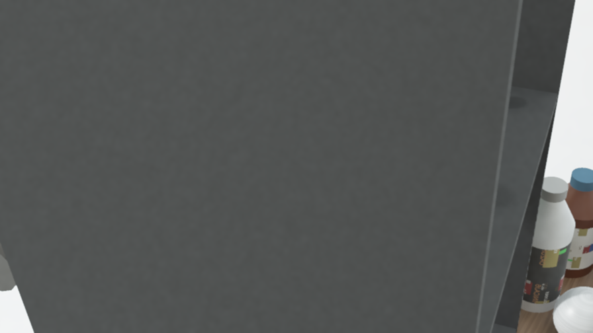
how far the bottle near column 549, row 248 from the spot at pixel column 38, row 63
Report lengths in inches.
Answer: approximately 25.2 in
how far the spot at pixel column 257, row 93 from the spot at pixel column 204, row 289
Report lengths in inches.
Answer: approximately 5.9 in
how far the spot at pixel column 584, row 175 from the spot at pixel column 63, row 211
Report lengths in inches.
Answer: approximately 25.8 in
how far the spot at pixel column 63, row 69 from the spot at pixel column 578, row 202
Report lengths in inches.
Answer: approximately 27.3 in
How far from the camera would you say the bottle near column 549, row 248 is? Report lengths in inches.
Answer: approximately 34.3 in
